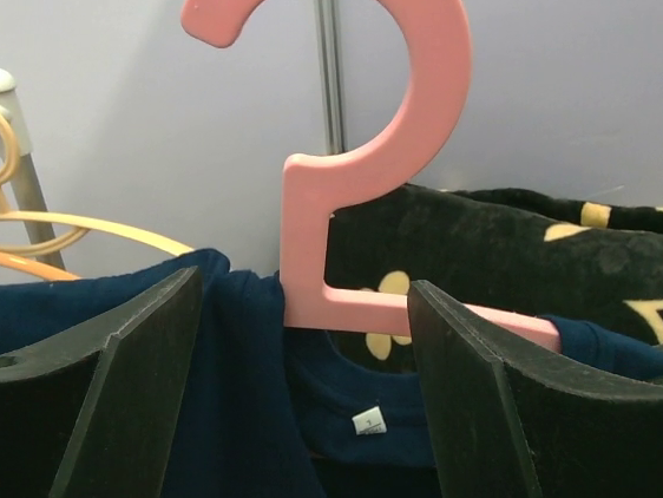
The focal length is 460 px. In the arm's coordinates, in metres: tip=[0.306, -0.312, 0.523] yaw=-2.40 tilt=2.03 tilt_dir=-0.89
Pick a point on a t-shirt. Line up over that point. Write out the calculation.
T-shirt: pixel (273, 394)
Where the gripper would land: (303, 284)
Gap right in the image ~ -0.016 m
Gap up in the image ~ -0.001 m
Image right, in the arm's axes = (cos(yaw), sin(yaw)) = (cos(-2.40), sin(-2.40)) = (-0.737, -0.675)
Image up, in the arm's axes = (-sin(yaw), cos(yaw)) = (0.675, -0.737)
Move = gap right * image right + gap up * image up = -0.016 * (-0.737, -0.675) + (-0.001) * (0.675, -0.737) = (0.011, 0.012) m
Target = tip + move = (0.306, -0.312) + (0.011, 0.012) = (0.317, -0.300) m
Length of the move = sqrt(0.011**2 + 0.012**2) = 0.016 m
Lined up to begin with (within 0.02 m)? 0.016 < 0.02, so yes
